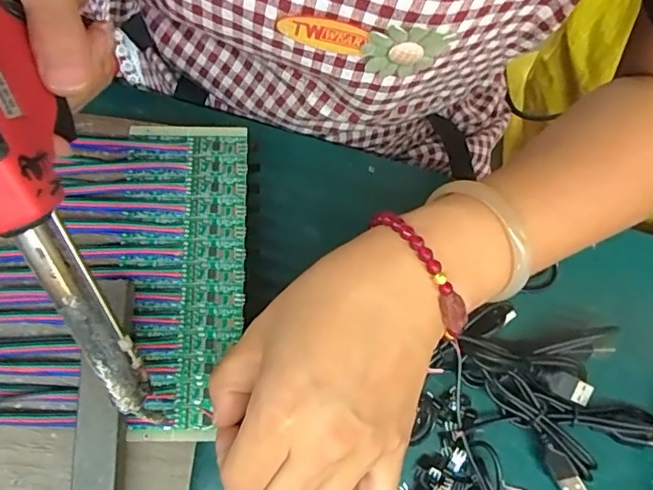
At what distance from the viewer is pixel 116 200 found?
27.0cm

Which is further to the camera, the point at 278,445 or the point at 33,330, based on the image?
the point at 33,330

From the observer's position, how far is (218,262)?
0.270 metres

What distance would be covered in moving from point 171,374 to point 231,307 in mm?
44

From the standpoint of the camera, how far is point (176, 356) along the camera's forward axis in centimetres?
25.6

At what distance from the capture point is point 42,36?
0.627ft

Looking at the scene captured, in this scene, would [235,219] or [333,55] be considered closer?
[333,55]

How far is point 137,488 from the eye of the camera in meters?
0.241

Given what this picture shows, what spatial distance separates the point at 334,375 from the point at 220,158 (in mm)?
145

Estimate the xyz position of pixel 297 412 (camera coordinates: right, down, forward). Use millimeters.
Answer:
(-10, 61, 187)

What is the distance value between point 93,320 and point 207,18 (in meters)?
0.149

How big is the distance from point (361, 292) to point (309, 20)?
11.8 cm

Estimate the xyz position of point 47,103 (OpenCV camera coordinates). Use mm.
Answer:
(-109, -55, 194)

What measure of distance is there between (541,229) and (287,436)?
15.0 centimetres

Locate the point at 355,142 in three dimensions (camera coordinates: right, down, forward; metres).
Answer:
(0.021, -0.075, 0.382)

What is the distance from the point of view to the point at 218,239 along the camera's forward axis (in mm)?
273

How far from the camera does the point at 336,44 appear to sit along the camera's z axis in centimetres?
23.1

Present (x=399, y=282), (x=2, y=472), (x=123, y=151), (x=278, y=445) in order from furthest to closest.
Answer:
(x=123, y=151) > (x=2, y=472) > (x=399, y=282) > (x=278, y=445)

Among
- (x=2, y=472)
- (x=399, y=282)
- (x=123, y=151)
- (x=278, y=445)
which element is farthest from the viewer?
(x=123, y=151)

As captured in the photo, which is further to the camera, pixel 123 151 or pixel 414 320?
pixel 123 151

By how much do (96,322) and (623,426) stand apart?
0.275 metres

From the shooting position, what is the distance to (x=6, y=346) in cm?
24.3

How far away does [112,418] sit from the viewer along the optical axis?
0.230 meters
